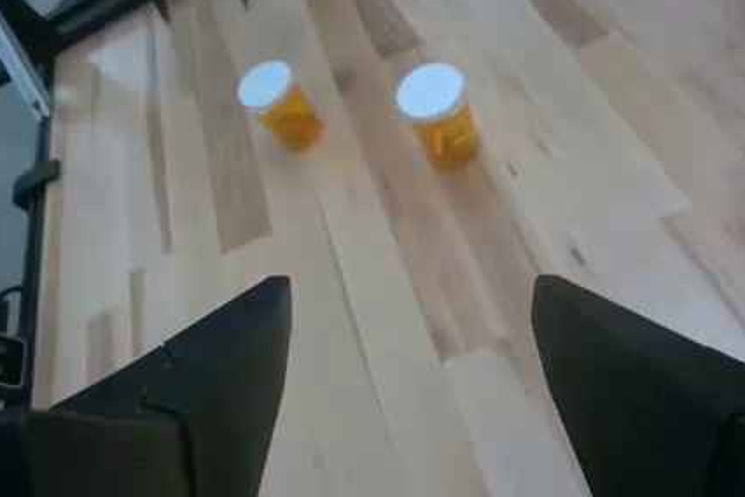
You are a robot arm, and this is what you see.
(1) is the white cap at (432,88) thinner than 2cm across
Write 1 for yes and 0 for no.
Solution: 0
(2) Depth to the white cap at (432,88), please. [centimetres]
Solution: 36.8cm
